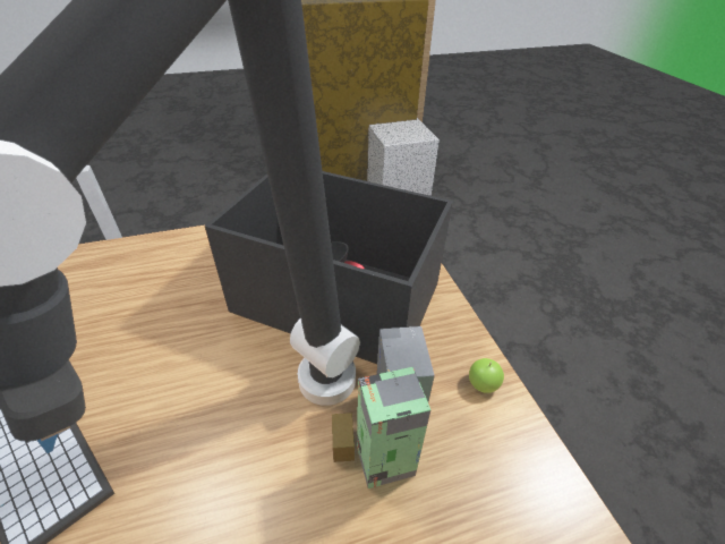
1. What distance is the block at pixel (x=342, y=438) from the camera at?
It's roughly 63.8 cm from the lens.
2. Can you tell me whether the keyboard at pixel (x=47, y=486) or the box at pixel (x=391, y=425) is closer to the camera?
It's the box.
3. Depth check: is the spot at (x=276, y=328) in front of the spot at (x=267, y=76) from the camera's point of view?
No.
